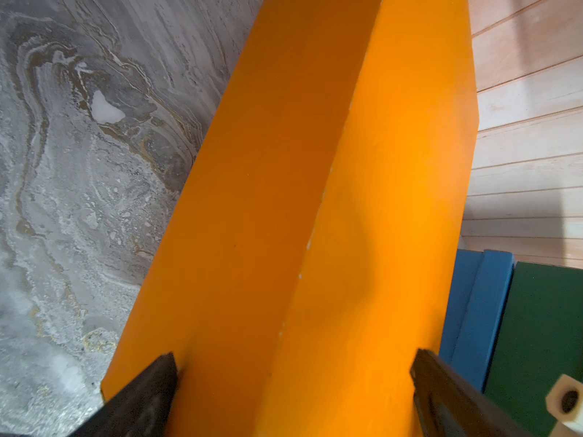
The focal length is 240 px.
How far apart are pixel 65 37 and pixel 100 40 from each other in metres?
0.02

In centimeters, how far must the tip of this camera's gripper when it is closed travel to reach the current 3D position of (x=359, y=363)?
2.8

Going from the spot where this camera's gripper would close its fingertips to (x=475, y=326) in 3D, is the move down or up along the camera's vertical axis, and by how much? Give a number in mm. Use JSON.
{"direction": "down", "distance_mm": 103}

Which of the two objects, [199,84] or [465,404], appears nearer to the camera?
[465,404]

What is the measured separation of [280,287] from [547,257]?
2.398ft

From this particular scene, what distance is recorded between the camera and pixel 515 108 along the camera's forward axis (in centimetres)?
33.3

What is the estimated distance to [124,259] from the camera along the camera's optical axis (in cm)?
19.1

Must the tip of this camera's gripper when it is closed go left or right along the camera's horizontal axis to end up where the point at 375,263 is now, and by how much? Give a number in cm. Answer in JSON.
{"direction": "right", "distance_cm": 3.5}

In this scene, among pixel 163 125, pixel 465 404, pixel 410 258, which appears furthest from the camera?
pixel 163 125

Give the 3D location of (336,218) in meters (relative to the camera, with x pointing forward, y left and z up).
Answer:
(0.083, -0.015, 0.000)

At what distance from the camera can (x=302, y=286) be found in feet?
0.24

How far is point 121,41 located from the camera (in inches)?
7.39

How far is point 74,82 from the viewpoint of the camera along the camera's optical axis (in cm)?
17.4

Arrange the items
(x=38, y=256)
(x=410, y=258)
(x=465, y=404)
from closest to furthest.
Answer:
(x=465, y=404), (x=410, y=258), (x=38, y=256)

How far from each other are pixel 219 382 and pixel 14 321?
17.7 cm

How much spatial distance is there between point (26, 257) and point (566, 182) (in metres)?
0.65

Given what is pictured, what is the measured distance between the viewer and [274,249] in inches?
3.20

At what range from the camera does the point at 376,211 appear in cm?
10.5

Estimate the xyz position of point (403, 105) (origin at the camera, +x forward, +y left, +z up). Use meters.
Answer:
(0.118, -0.054, 0.051)

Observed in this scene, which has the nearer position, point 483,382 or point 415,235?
point 415,235

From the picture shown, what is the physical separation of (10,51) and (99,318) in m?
0.17

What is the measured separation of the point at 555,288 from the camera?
34.2cm

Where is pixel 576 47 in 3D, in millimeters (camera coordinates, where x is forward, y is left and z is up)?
(260, -305, 172)

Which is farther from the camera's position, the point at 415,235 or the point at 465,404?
the point at 415,235

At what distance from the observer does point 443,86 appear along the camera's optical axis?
16.5 centimetres

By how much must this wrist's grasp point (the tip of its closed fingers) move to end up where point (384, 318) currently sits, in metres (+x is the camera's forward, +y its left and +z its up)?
(0.023, -0.043, 0.007)

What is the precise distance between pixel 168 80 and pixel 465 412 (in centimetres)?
25.8
